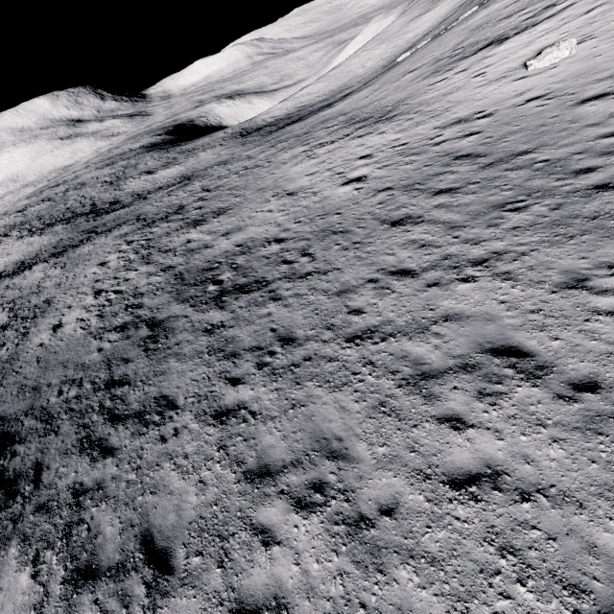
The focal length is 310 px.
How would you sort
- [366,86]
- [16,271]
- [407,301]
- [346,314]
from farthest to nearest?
[366,86], [16,271], [346,314], [407,301]

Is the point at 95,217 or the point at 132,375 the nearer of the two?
the point at 132,375

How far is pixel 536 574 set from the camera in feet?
13.5

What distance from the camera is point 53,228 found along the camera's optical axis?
4359cm

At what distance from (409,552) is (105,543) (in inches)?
257

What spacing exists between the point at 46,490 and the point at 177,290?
9053 millimetres

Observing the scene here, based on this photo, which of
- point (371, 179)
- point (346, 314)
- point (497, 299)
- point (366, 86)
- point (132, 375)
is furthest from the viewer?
point (366, 86)

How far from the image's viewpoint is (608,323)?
6.04 meters

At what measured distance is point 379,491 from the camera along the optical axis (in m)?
5.55

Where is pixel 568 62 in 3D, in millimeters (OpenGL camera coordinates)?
(12328, 11513, -14477)

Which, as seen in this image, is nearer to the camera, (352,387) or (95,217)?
(352,387)

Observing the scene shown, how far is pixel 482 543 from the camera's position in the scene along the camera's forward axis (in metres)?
4.54

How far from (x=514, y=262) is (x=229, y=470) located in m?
8.79

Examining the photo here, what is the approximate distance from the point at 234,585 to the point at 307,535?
1481 millimetres

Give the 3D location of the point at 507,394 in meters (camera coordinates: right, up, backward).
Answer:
(3.85, -1.68, -5.88)

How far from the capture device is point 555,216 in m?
8.59

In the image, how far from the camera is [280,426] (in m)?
7.32

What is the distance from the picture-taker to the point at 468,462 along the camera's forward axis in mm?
5336

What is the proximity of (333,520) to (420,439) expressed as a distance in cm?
217

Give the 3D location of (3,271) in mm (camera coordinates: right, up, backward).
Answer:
(-35050, 4153, -35438)

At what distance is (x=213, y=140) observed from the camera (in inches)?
2489

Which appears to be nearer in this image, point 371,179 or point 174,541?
point 174,541

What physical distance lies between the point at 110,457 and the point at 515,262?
40.2 ft
